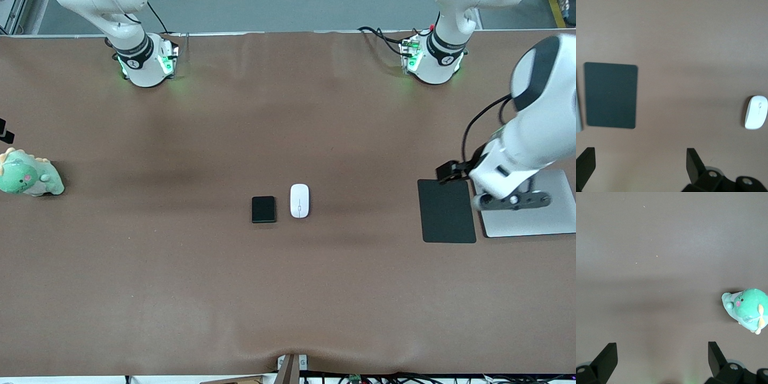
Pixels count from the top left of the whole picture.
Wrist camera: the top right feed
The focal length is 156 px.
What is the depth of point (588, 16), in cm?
42.6
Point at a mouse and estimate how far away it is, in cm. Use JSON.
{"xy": [756, 112], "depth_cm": 47.6}
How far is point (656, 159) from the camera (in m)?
0.544
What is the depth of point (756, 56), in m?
0.459
